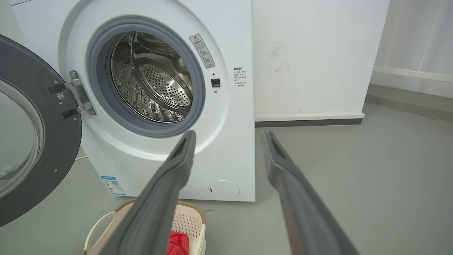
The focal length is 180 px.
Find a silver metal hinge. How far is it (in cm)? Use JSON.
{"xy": [74, 85], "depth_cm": 49.2}
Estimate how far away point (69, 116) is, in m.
0.489
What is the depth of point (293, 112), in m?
1.076
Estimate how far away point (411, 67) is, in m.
1.245
